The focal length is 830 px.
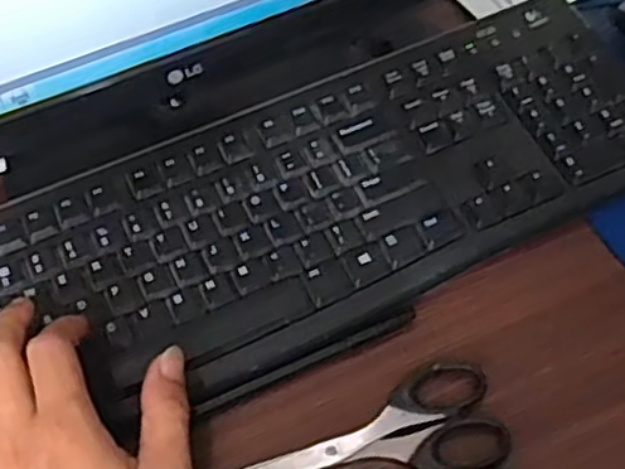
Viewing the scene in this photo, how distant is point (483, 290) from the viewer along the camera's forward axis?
45.4cm

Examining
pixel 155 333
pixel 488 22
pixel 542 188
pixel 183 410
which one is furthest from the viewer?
pixel 488 22

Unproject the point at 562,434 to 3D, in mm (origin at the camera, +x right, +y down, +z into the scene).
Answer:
(125, 100, 416)

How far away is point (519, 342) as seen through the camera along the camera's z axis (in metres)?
0.44

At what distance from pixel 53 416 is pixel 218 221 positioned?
152 millimetres

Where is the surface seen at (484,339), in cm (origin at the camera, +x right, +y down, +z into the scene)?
(9.1, 5.6, 44.3)

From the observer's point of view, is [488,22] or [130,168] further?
[488,22]

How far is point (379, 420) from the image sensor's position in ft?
1.38

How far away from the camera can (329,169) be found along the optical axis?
0.48 meters

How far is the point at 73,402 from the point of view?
1.191 feet

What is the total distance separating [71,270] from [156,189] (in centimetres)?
6.7

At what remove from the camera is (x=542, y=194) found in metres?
0.48

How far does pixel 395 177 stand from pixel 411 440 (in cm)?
15.1

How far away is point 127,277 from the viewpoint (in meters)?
0.45

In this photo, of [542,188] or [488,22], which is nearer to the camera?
[542,188]

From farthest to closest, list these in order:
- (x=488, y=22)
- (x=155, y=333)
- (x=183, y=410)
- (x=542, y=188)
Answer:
1. (x=488, y=22)
2. (x=542, y=188)
3. (x=155, y=333)
4. (x=183, y=410)

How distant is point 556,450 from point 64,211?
0.967ft

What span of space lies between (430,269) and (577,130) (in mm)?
129

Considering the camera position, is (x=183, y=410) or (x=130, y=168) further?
(x=130, y=168)

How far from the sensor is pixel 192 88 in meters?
0.55

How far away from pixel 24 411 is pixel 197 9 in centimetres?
23.5

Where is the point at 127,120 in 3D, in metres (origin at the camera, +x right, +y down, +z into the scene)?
(-0.120, -0.074, 0.537)

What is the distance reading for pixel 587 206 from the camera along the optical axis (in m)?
0.48
